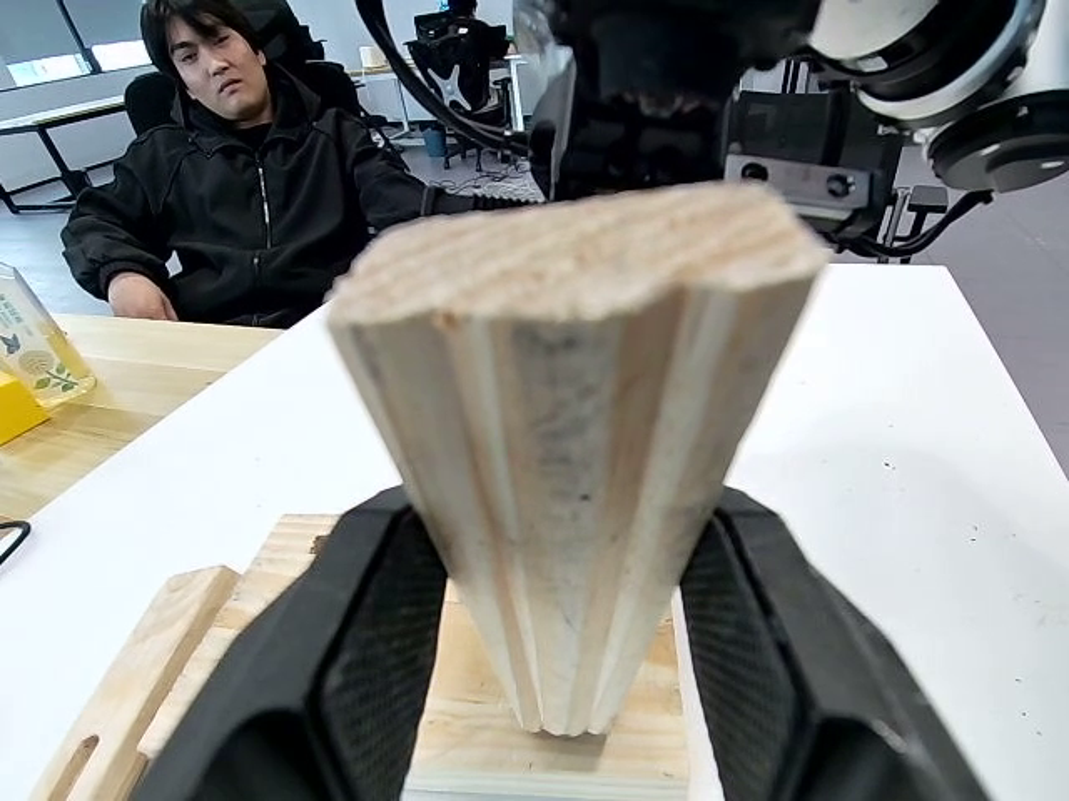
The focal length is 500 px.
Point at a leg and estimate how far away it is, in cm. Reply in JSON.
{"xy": [577, 453], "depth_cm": 6.0}
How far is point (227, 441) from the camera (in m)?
0.413
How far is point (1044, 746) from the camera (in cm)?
20.8
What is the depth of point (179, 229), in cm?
102.4
